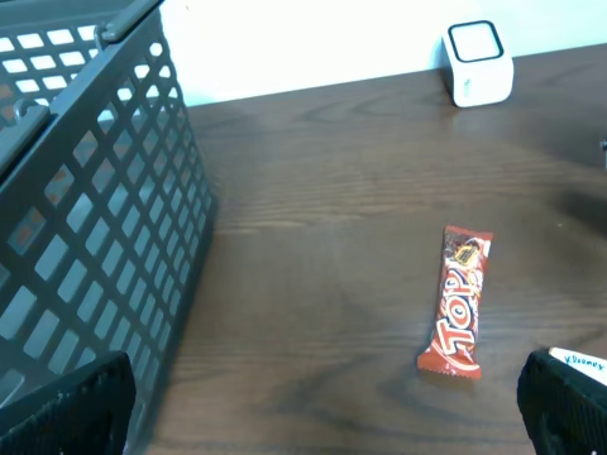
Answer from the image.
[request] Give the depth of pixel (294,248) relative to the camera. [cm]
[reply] 49.4
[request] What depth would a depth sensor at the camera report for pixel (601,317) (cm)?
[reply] 36.9
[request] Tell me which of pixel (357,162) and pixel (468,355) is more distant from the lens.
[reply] pixel (357,162)
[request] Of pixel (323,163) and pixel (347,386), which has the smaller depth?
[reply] pixel (347,386)
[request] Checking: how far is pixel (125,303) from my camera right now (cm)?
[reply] 31.2
